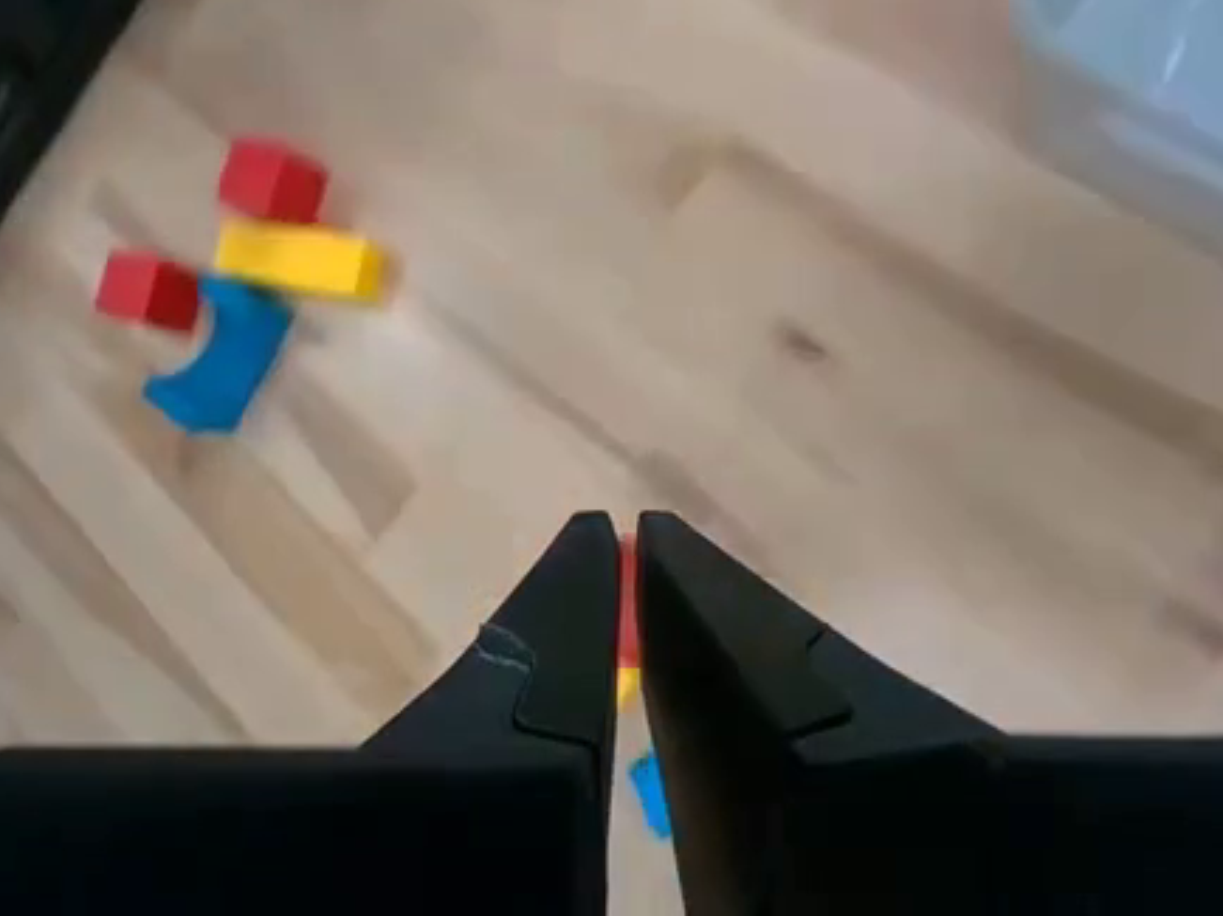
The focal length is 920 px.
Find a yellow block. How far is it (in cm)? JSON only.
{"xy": [297, 257], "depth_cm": 37.8}
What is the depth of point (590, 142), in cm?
35.6
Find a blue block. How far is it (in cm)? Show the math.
Location: (204, 395)
Endpoints: (180, 428), (256, 289)
Apparent size = √((256 - 180)² + (428 - 289)²) = 158 px
True size ≈ 6.5 cm
Depth = focal length × true size / apparent size = 920 × 6.5 / 158 = 37.8 cm
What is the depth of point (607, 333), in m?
0.343
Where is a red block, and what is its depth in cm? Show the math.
Location: (271, 181)
Endpoints: (222, 169), (323, 195)
Apparent size = √((323 - 222)² + (195 - 169)²) = 104 px
True size ≈ 4.2 cm
Depth = focal length × true size / apparent size = 920 × 4.2 / 104 = 37.2 cm
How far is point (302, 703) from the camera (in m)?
0.368
